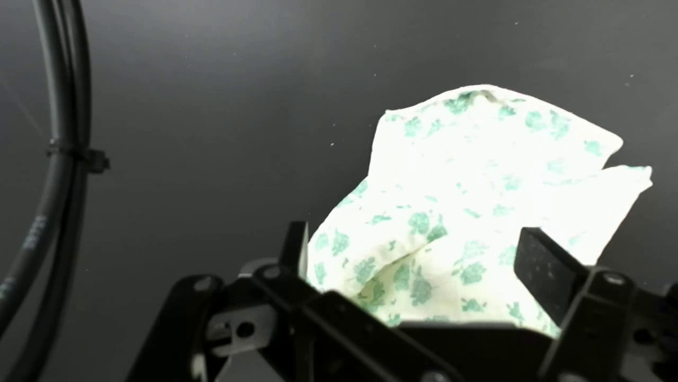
Input: How far away from the viewer does the cloth at [487, 185] sit?
A: 0.478 m B: 0.234 m
Output: B: 0.234 m
Input: How far is the surface at [427, 336] away from the surface at [140, 147]?
A: 0.181 m B: 0.278 m
Output: B: 0.278 m
Input: Estimate how far from the lens the surface at [140, 147] is.
A: 1.050 m B: 0.298 m C: 0.559 m
Output: B: 0.298 m
Input: Tell me how far into the scene the surface at [633, 156] sits, measured from the camera.
A: 0.459 m B: 0.221 m
Output: B: 0.221 m
